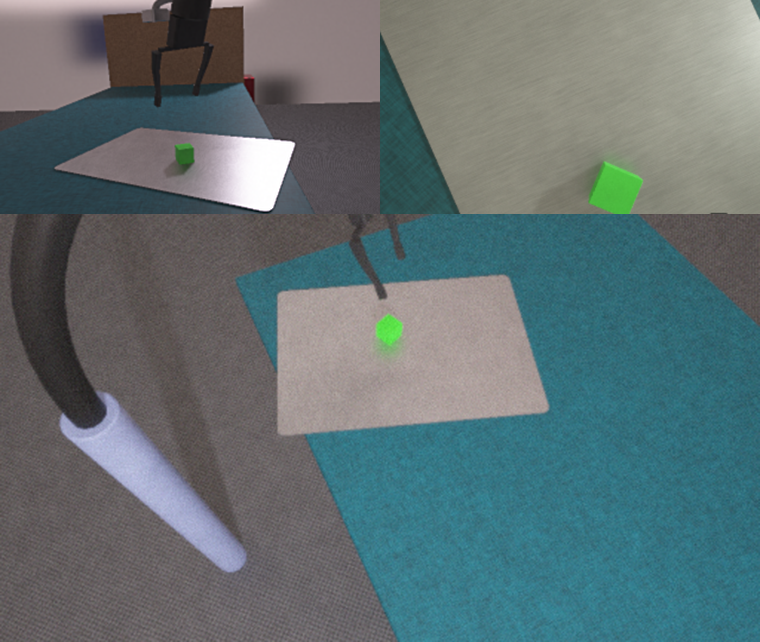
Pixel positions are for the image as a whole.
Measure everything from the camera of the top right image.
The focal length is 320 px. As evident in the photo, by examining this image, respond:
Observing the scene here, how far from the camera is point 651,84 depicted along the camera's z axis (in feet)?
0.910

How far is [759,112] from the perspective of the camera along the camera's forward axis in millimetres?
268

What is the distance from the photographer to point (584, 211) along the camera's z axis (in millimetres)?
271

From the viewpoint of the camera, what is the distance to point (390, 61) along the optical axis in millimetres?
298

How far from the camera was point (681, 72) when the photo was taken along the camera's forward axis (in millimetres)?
276

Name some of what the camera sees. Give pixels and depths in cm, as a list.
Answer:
- block [615,189]: 24.0 cm

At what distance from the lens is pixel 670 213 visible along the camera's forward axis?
0.265 meters
